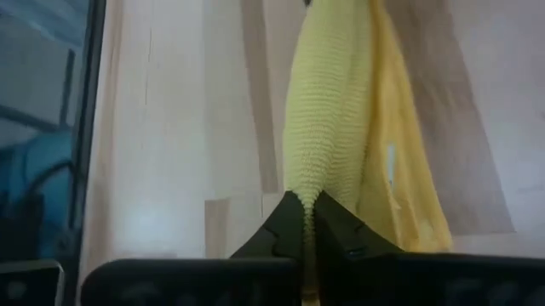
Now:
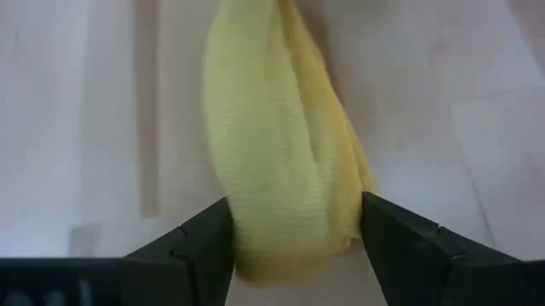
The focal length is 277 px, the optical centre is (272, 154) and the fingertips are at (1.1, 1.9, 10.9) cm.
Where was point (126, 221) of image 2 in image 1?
[250, 195]
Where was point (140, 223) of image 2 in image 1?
[261, 197]
